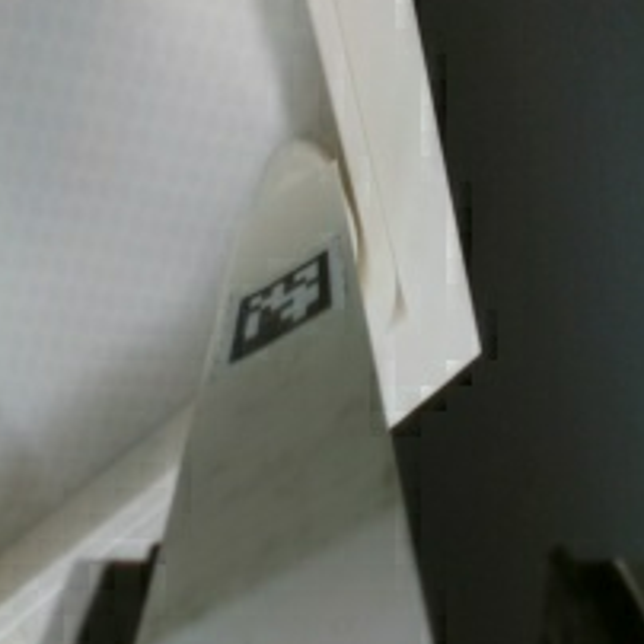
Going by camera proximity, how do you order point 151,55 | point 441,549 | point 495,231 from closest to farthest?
point 151,55, point 495,231, point 441,549

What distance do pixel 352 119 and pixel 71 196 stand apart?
3.88 inches

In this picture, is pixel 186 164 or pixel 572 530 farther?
pixel 572 530

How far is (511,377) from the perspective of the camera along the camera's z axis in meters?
0.21

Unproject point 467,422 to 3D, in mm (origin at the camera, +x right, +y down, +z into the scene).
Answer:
(62, 24, 214)

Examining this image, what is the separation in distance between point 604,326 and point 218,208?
0.16 meters

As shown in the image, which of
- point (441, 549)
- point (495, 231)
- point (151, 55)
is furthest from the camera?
point (441, 549)

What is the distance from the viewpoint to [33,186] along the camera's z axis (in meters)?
0.17

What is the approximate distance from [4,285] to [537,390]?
8.17 inches

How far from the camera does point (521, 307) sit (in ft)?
0.67

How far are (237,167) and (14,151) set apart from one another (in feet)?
0.24

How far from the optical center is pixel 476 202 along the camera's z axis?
19.2 centimetres

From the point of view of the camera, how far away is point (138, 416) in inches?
7.64

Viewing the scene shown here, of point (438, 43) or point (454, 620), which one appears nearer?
point (438, 43)

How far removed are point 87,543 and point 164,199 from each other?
73 mm

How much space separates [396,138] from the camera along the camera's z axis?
0.15 metres

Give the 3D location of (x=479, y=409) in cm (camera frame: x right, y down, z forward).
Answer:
(6.7, 2.1, 21.3)

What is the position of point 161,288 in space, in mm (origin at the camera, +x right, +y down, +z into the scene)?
(-59, -7, 185)

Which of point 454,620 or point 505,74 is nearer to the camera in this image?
point 505,74

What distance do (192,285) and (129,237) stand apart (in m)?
0.02

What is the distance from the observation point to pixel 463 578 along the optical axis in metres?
0.23

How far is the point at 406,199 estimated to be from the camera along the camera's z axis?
0.525 ft

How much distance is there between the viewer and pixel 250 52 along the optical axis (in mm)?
171
